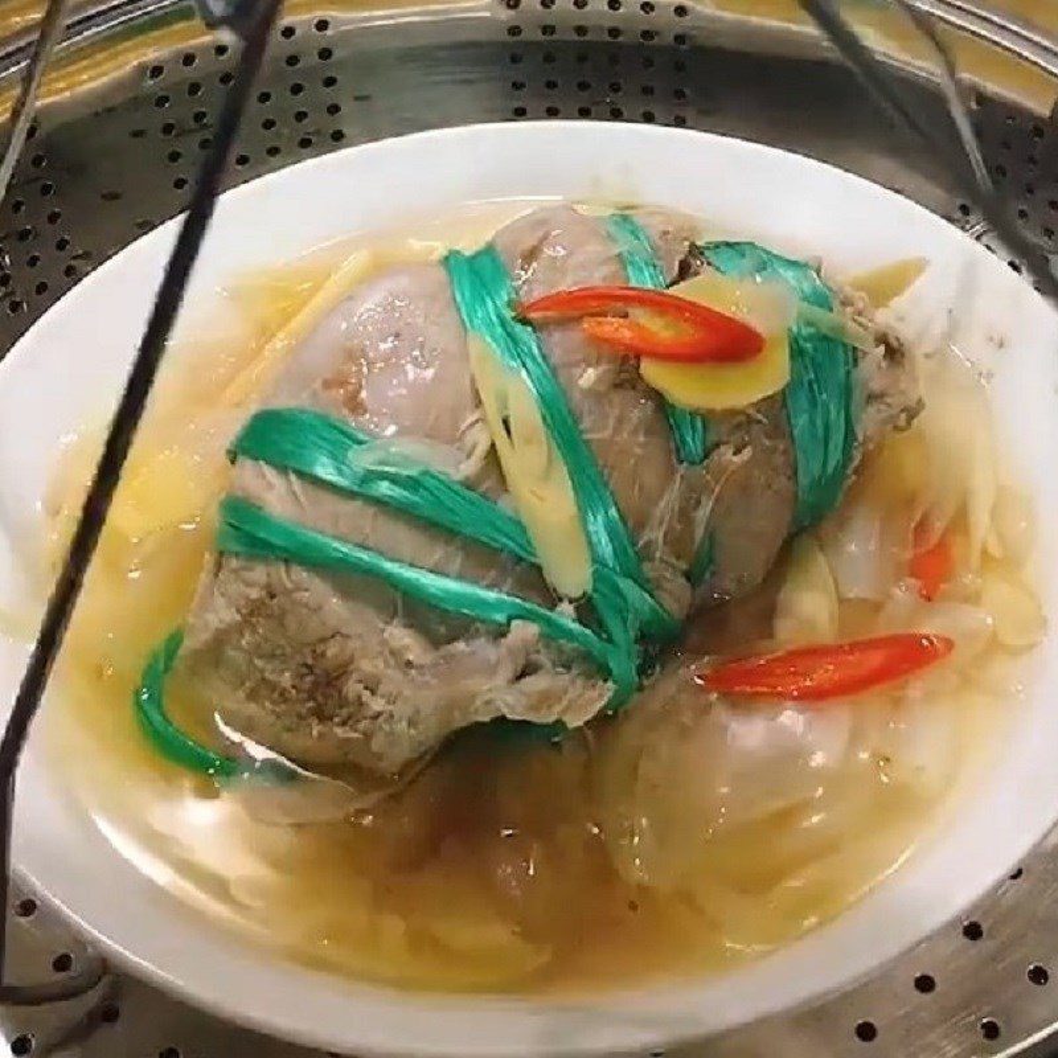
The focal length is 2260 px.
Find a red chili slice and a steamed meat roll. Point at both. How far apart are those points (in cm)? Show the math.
Red chili slice: pixel (827, 667), depth ≈ 46.8 cm
Steamed meat roll: pixel (430, 411), depth ≈ 43.0 cm
Gap in the image plane ≈ 9.5 cm
Depth gap = 46.8 - 43.0 = 3.8 cm
Distance = sqrt(gap in the image plane^2 + depth gap^2) = sqrt(9.5^2 + 3.8^2) = 10.2 cm
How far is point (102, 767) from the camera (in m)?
0.458
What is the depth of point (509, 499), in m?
0.428
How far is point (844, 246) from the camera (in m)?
0.525
